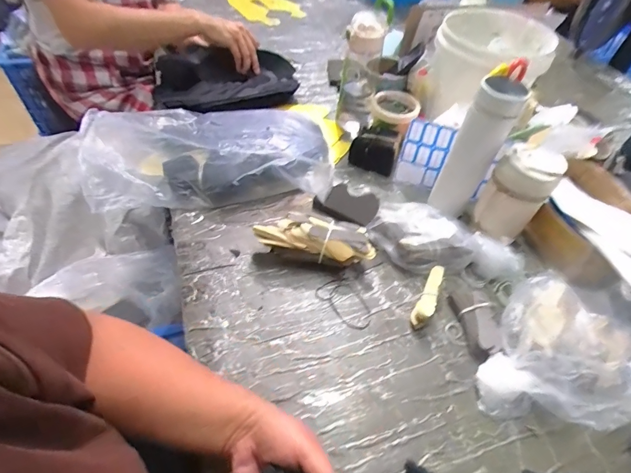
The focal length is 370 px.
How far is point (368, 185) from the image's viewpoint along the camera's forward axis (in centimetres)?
68.2

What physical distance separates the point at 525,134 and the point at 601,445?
1.483ft

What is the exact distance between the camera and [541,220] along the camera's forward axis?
564 mm

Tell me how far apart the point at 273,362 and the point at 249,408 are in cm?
10.9

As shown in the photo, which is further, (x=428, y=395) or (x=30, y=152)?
(x=30, y=152)

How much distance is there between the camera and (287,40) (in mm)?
1037

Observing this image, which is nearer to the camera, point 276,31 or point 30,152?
point 30,152

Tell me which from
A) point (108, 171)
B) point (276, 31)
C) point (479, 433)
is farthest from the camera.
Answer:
point (276, 31)

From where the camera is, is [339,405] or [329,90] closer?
[339,405]

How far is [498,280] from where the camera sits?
0.541m

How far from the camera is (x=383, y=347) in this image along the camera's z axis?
1.572ft

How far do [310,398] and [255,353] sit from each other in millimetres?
86

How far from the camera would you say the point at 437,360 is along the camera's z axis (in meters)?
0.473

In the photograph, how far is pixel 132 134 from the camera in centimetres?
63.2

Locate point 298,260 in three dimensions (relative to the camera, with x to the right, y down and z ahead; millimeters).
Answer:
(-26, 37, 552)

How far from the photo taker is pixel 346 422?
0.415 m

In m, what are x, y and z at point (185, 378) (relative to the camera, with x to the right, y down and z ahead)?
(-0.127, 0.139, 0.357)

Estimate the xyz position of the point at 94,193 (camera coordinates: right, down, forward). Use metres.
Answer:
(-0.345, -0.067, 0.572)

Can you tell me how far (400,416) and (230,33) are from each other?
75.0cm

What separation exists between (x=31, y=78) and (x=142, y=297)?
970 mm

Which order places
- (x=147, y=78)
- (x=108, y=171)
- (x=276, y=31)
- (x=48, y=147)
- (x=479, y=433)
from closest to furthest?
1. (x=479, y=433)
2. (x=108, y=171)
3. (x=48, y=147)
4. (x=147, y=78)
5. (x=276, y=31)

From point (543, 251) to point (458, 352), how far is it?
23.3 centimetres

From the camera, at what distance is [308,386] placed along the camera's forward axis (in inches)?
17.27
